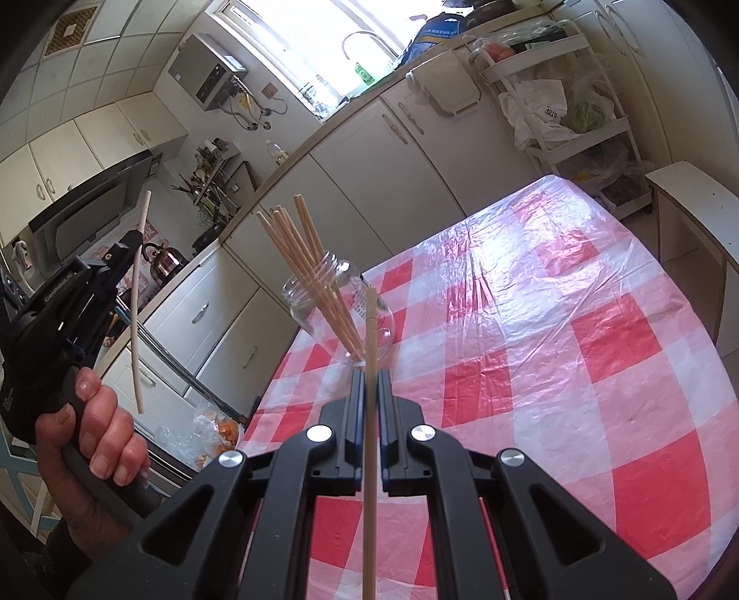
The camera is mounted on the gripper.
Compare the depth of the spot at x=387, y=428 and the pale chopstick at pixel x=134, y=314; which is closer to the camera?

the spot at x=387, y=428

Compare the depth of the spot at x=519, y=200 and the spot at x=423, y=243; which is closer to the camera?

the spot at x=519, y=200

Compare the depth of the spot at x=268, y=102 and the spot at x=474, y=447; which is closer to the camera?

the spot at x=474, y=447

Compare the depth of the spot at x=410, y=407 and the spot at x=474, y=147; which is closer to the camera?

the spot at x=410, y=407

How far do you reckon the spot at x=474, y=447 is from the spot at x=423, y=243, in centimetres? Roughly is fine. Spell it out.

thirty-four centimetres

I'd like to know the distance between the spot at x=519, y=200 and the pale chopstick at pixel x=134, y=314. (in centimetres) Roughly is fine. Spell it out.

forty-five centimetres

